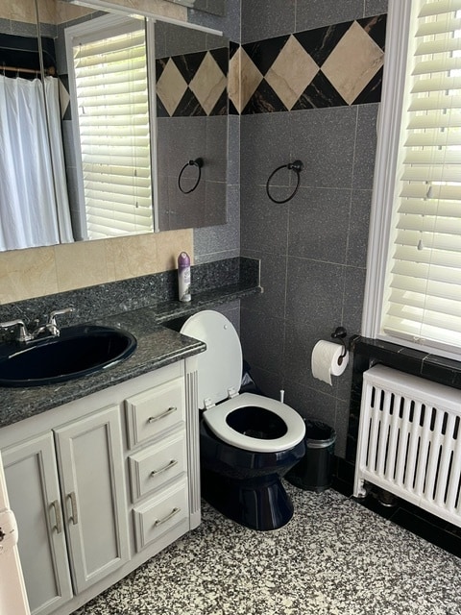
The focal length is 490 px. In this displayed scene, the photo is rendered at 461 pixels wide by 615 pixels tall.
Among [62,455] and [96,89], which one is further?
[96,89]

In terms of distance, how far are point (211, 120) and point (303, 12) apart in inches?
22.5

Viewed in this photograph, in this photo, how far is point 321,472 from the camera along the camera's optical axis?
2279 millimetres

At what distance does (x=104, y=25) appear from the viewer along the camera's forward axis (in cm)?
180

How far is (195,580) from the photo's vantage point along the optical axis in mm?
1812

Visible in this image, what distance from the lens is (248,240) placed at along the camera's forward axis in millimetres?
2475

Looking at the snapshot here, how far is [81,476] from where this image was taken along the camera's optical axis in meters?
1.53

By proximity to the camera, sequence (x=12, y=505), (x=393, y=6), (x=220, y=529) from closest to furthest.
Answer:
(x=12, y=505) → (x=393, y=6) → (x=220, y=529)

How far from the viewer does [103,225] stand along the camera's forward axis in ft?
6.32

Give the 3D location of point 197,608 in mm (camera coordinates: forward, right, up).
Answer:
(1701, -115, -1044)

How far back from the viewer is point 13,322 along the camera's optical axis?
1654 mm

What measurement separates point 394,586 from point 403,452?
0.49m

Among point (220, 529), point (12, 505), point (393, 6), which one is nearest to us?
point (12, 505)

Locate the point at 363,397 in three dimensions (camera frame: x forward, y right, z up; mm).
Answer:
(2062, 559, -378)

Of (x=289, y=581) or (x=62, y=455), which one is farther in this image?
(x=289, y=581)

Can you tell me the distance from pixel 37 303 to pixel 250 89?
1.37 m

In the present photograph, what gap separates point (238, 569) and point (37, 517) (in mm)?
821

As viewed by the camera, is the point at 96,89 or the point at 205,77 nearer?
the point at 96,89

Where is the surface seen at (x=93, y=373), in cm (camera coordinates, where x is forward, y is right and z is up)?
(150, -42, -20)

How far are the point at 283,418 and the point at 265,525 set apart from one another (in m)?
0.45

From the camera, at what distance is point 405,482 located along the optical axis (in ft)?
6.58

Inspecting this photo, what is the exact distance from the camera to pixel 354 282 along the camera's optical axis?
2.08 m

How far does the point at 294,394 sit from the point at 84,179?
1.40 metres
